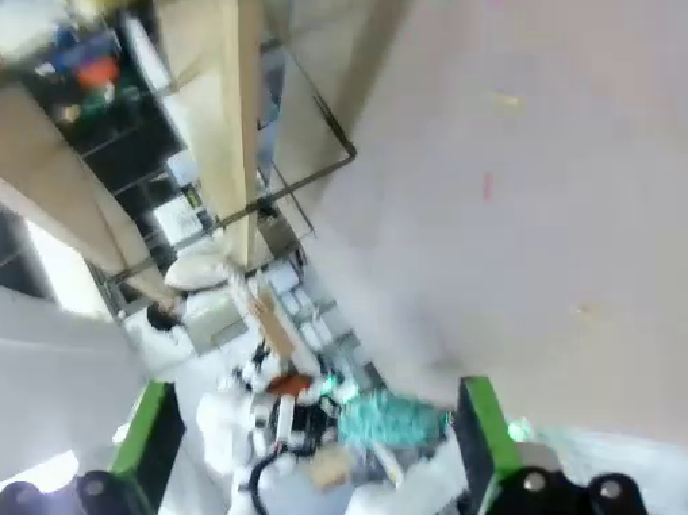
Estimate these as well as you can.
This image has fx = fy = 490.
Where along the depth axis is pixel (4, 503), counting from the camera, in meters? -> Approx. 0.077 m.
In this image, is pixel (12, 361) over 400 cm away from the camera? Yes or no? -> No.
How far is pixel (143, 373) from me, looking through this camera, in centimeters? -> Approx. 550.7 cm.
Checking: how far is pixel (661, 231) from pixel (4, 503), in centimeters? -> Approx. 34.2 cm.
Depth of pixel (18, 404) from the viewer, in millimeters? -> Approx. 2501 mm.
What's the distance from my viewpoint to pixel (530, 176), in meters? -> Approx. 0.362 m.
